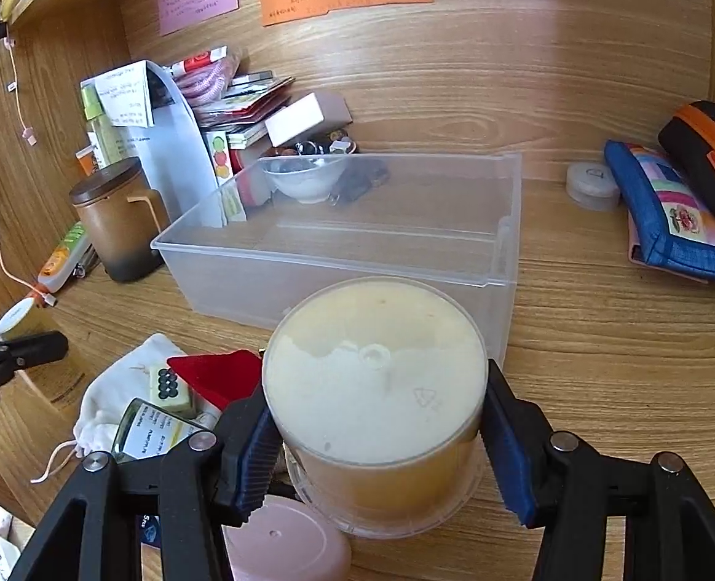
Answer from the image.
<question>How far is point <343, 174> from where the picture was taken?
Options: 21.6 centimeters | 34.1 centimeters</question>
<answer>34.1 centimeters</answer>
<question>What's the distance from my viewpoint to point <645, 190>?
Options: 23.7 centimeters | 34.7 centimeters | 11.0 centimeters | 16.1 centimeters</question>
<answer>23.7 centimeters</answer>
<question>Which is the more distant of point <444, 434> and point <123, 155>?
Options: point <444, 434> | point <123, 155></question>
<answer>point <123, 155></answer>
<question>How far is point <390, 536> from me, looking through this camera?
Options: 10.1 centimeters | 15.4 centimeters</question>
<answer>10.1 centimeters</answer>
